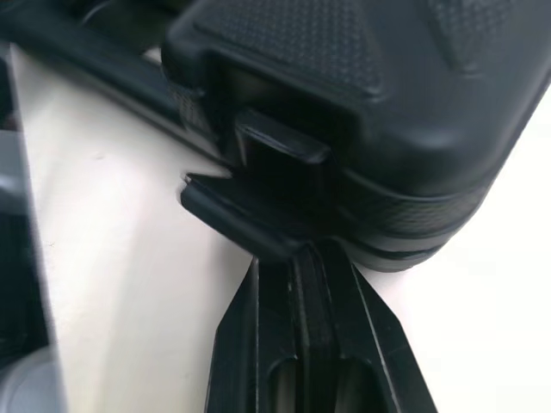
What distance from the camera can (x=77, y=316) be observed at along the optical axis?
104 mm

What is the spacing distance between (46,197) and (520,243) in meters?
0.158

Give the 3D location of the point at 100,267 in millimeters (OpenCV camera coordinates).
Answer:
(-57, 20, 110)

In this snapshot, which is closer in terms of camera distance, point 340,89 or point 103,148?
point 340,89

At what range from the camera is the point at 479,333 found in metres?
0.084

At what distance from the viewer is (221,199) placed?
64 mm

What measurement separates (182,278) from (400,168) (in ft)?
0.242

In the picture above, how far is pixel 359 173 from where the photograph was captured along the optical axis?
0.171 feet

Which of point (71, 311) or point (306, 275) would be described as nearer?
point (306, 275)

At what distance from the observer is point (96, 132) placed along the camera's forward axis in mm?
135

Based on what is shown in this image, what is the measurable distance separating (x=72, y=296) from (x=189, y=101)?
83 millimetres

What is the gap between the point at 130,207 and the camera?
116 millimetres

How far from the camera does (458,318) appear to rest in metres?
0.086

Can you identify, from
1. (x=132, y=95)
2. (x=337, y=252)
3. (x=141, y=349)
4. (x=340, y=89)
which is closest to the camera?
(x=340, y=89)

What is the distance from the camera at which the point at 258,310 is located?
6.0cm

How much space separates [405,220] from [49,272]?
116 millimetres

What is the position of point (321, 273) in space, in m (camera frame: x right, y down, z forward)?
(0.009, 0.013, 0.065)

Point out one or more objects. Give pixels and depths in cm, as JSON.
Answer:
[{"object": "side latch", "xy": [237, 214], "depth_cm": 6.3}]
